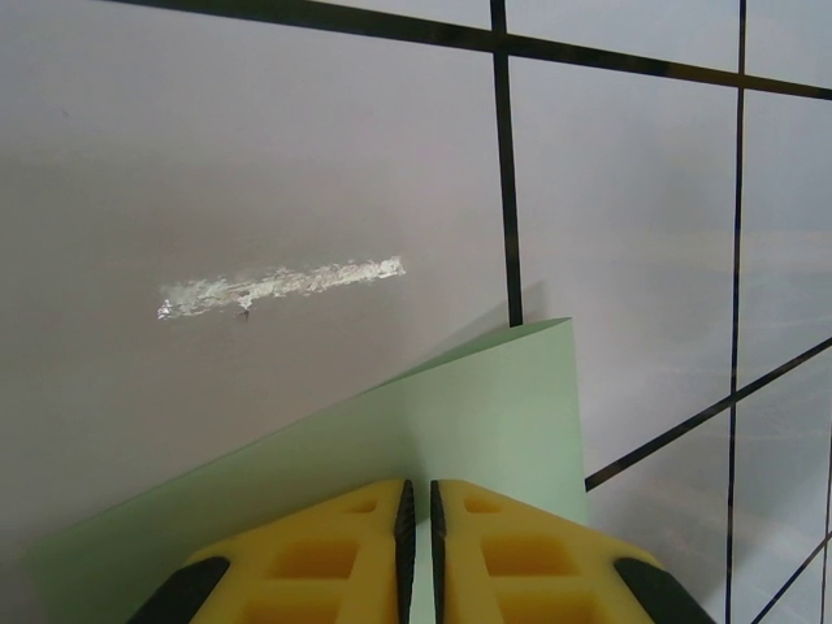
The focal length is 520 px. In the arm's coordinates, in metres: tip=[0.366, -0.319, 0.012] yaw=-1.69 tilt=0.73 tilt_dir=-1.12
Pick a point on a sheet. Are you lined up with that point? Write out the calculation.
Sheet: at (501, 398)
Going straight down, the gripper lands at: (415, 498)
Error right in the image ≈ 0.021 m
Error up in the image ≈ 0.016 m
Image right, in the arm's axes = (cos(yaw), sin(yaw)) = (cos(-1.69), sin(-1.69)) = (-0.119, -0.993)
Image up, in the arm's axes = (-sin(yaw), cos(yaw)) = (0.993, -0.119)
Move = error right × image right + error up × image up = 0.021 × (-0.119, -0.993) + 0.016 × (0.993, -0.119) = (0.013, -0.023) m
Target = tip + move = (0.366, -0.319) + (0.013, -0.023) = (0.379, -0.342) m
Distance to move = √(0.013² + (-0.023)²) = 0.026 m
Lined up (within 0.02 m)? 0.026 ≥ 0.02, so no
